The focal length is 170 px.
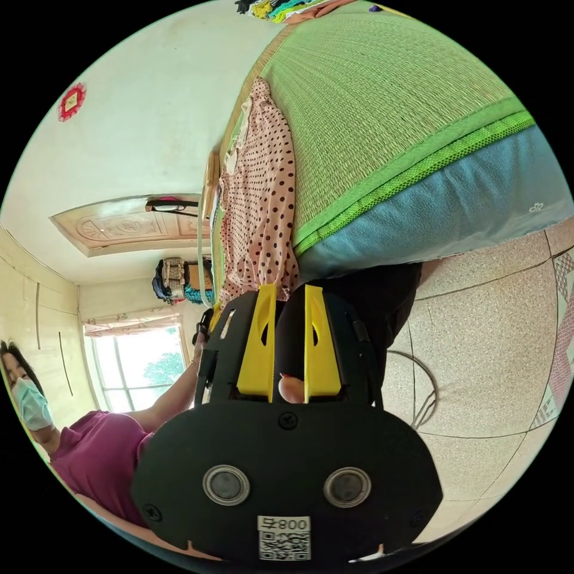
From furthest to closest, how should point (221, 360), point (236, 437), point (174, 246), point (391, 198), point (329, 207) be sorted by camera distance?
point (174, 246) > point (329, 207) > point (391, 198) > point (221, 360) > point (236, 437)

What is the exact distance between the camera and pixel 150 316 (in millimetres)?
2603

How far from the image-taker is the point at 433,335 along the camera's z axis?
46.5 centimetres

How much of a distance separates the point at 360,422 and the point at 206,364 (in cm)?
6.7

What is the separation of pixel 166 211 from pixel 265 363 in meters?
1.775

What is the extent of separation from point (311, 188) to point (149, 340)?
3.983 meters

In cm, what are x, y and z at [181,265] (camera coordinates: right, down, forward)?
(-162.4, -41.4, 227.9)

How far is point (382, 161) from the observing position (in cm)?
9.4

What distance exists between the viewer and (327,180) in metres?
0.149

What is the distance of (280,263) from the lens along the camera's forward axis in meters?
0.217

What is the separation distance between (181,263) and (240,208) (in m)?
2.351

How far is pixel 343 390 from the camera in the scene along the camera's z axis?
6.0 centimetres

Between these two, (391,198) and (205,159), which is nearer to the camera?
(391,198)

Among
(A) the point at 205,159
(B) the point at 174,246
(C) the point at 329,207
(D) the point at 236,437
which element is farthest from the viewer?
(B) the point at 174,246

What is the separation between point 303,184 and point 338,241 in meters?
0.089

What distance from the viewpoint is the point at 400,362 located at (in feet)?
1.956

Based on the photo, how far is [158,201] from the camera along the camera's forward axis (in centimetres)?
110.3

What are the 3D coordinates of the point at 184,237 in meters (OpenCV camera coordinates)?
(-1.422, -0.757, 2.014)

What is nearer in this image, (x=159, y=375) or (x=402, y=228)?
(x=402, y=228)

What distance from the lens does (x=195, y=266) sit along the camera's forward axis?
2.513 m

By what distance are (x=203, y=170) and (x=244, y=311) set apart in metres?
1.428

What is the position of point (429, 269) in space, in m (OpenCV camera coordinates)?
(0.516, -0.081, 0.470)

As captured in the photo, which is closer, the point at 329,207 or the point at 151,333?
the point at 329,207
